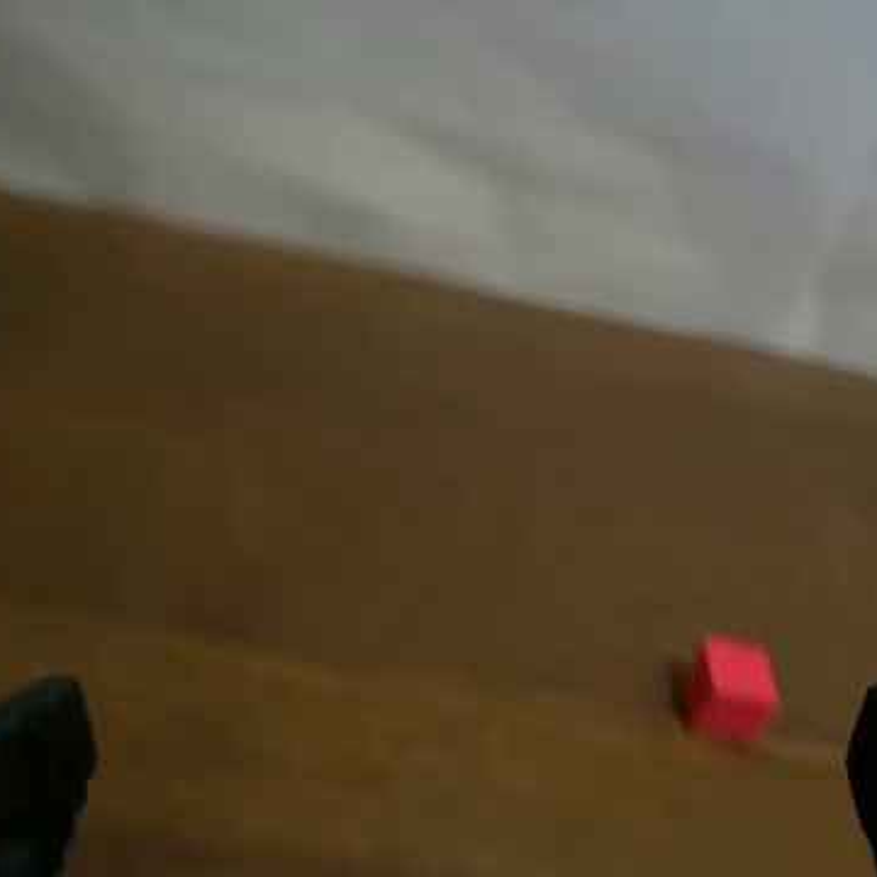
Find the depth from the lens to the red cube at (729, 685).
301 mm.
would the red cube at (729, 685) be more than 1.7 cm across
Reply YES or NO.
YES.
